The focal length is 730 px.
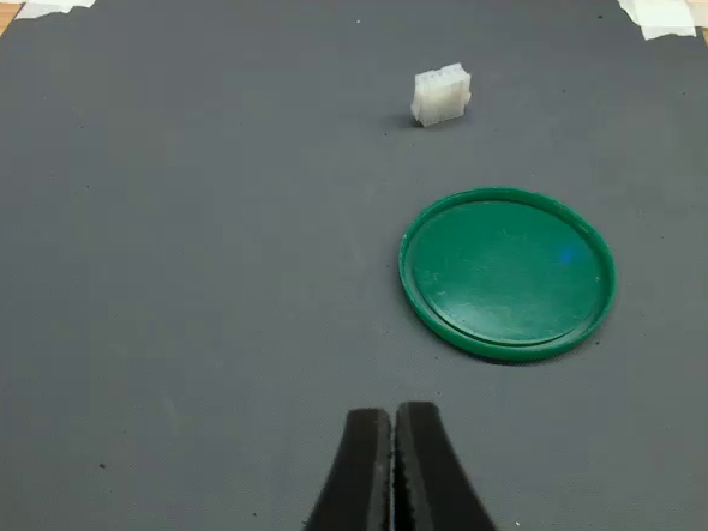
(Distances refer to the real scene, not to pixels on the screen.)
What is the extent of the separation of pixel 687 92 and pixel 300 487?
10.96 inches

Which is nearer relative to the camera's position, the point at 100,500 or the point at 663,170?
the point at 100,500

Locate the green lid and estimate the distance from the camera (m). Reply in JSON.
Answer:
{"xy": [507, 272], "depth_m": 0.293}

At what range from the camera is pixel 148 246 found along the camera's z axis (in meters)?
0.313

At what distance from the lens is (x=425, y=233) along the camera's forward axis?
0.307 metres

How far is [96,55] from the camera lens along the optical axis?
405 millimetres

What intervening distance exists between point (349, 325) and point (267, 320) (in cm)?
3.3

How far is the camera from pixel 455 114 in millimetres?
361

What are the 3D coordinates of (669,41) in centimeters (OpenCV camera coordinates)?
(17.2, -12.3, 40.1)

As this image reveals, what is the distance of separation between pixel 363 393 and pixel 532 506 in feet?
0.223

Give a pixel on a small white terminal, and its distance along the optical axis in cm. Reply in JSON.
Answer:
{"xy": [441, 96], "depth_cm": 34.9}

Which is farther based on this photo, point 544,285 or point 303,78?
point 303,78

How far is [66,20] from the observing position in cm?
42.8

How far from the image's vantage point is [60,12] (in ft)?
1.422

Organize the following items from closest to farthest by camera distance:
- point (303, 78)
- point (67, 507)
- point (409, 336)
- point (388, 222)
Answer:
1. point (67, 507)
2. point (409, 336)
3. point (388, 222)
4. point (303, 78)

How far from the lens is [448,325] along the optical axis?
0.275 metres

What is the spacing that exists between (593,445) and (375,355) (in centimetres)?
8.2

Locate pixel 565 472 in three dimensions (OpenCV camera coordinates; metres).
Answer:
(0.070, 0.069, 0.242)

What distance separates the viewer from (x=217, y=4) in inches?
17.15
